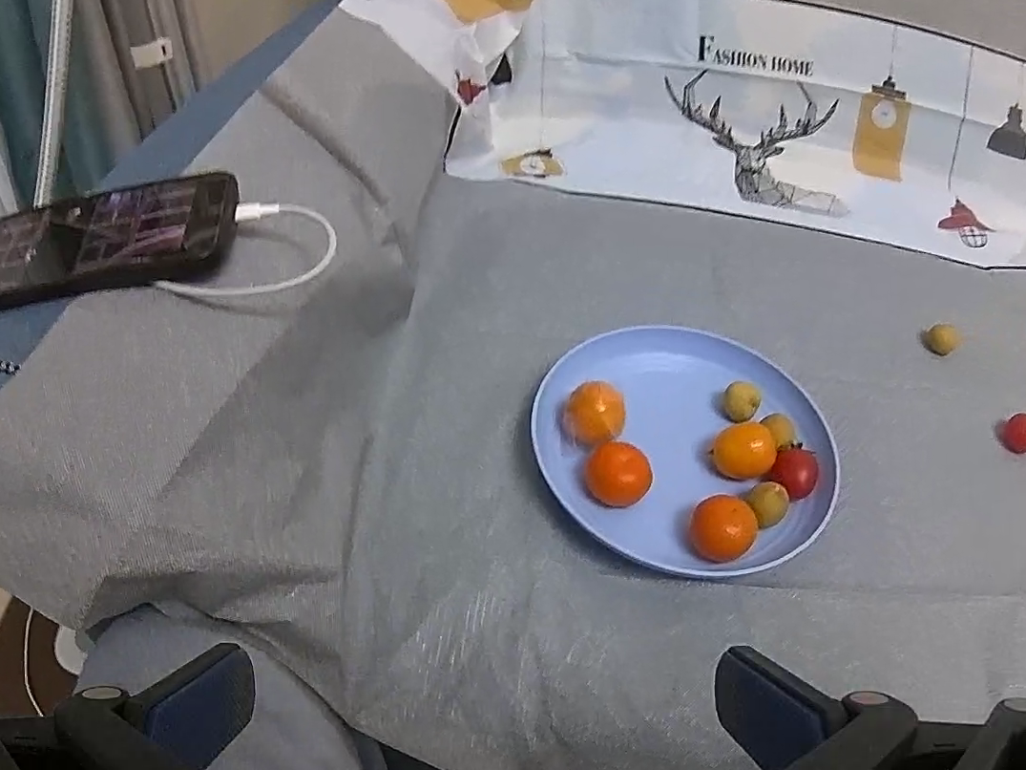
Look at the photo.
Edge to edge, how wide is the orange near (617, 477) (millimetres)?
39 millimetres
What's the distance from my viewpoint to the yellow-green fruit near (766, 499) (millimetres)?
392 millimetres
Can I get the width of the light blue plate (millimetres)?
196 millimetres
For my depth test, please say which of the light blue plate and the orange near (617, 477) is the farther object.
the light blue plate
